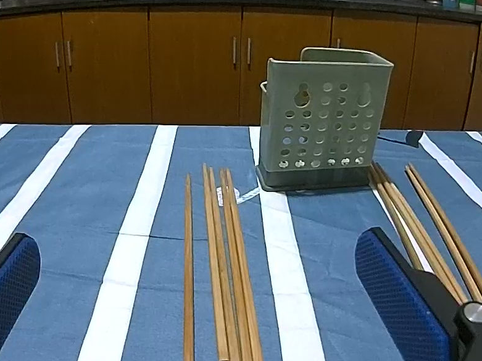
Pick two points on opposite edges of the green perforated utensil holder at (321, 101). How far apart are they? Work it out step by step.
True size ~ 15.5 cm
Opposite edges: (322, 188), (328, 48)
Size in pixels = sqrt((328 - 322)**2 + (188 - 48)**2) = 140 px
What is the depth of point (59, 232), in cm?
32.5
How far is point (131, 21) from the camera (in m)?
1.48
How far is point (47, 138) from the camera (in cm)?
51.3
